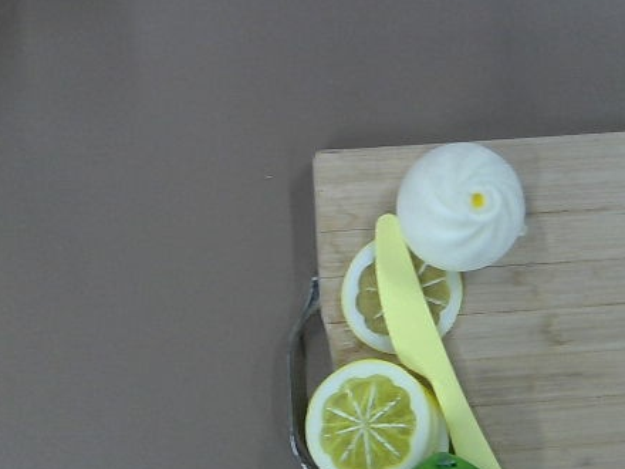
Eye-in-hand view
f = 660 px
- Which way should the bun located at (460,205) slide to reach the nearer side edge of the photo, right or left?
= right
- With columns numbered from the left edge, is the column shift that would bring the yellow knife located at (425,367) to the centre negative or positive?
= negative
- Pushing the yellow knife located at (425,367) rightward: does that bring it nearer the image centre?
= no
